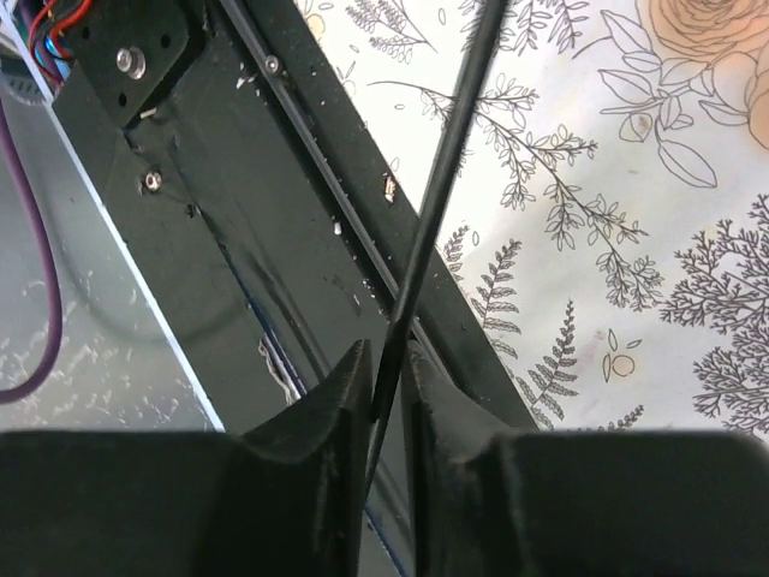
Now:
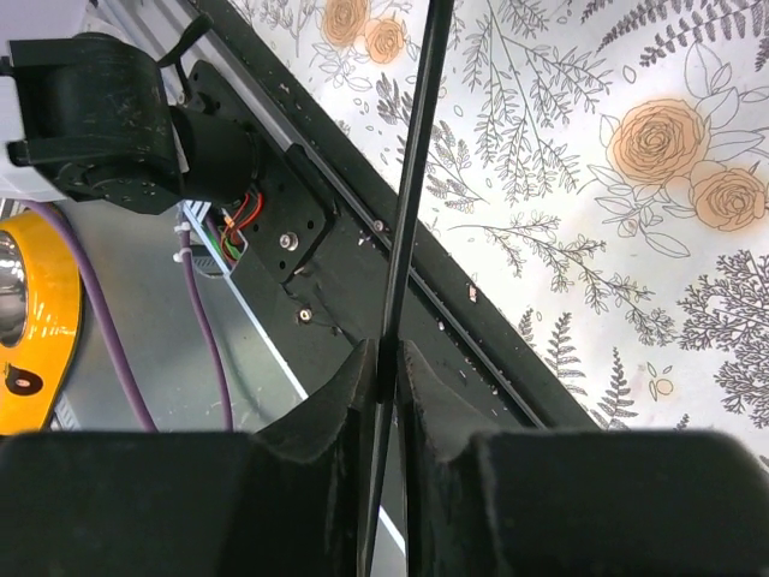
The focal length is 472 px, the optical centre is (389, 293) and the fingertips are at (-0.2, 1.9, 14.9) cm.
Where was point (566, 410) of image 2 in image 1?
[484, 370]
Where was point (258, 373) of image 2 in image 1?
[89, 251]
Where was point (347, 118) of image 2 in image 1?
out of view
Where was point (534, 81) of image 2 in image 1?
out of view
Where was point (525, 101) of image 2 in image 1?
out of view
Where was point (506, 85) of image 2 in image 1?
out of view
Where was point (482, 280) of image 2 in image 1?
[403, 171]
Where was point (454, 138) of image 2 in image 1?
out of view
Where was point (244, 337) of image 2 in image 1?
[71, 198]
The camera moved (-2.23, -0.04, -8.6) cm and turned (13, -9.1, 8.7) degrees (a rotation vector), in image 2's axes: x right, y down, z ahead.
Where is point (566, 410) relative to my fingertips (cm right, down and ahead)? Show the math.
Match in image 1: (484, 370)
Lens distortion: small
With the camera's turn undone = (484, 370) rotated by (-13, 9.1, -8.7) degrees = (595, 469)
Disparity in y = 469 - 410 = 59 px
Pixels from centre = 469 - 293 = 176 px
Depth = (focal length * move down - pixels from centre * move ahead) / disparity = (472 * (-0.04) - 176 * (-8.6)) / 59 = (-18.88 - (-1513.6)) / 59 = 1494.72 / 59 = 25.3 cm
Right of the camera = (x - centre x) * depth / focal length = (566 - 389) * 25.3 / 472 = 9.5 cm
Down from the camera = (y - centre y) * depth / focal length = (410 - 293) * 25.3 / 472 = 6.3 cm
Offset = (right, down, depth) - fingertips = (9.5, 6.3, 25.3) - (-0.2, 1.9, 14.9) = (9.7, 4.4, 10.4) cm
Between the fingers? no
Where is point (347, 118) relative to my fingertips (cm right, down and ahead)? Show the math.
Match in image 1: out of view, so can't triangulate
Depth by eye ≈ 31.8 cm
Right of the camera = (x - centre x) * depth / focal length = (347 - 389) * 31.8 / 472 = -2.8 cm
Down from the camera = (y - centre y) * depth / focal length = (118 - 293) * 31.8 / 472 = -11.8 cm
Offset = (right, down, depth) - fingertips = (-2.8, -11.8, 31.8) - (-0.2, 1.9, 14.9) = (-2.6, -13.7, 16.9) cm
Between the fingers? no
